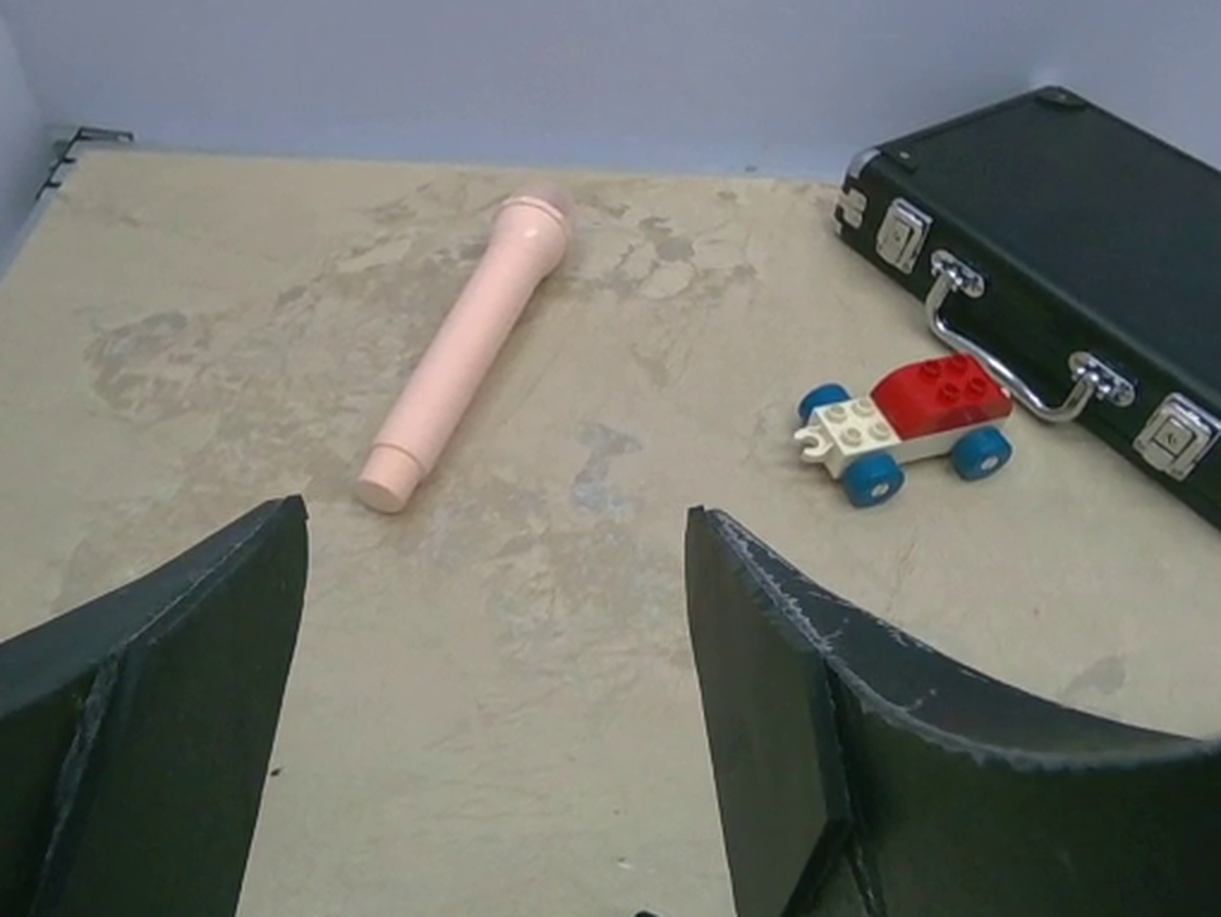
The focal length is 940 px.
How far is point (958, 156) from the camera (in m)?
0.573
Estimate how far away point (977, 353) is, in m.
0.520
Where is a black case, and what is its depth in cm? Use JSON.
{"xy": [1076, 254], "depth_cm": 50.9}
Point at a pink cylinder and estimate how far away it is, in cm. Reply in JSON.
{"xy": [535, 223], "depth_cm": 53.5}
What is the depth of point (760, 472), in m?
0.470
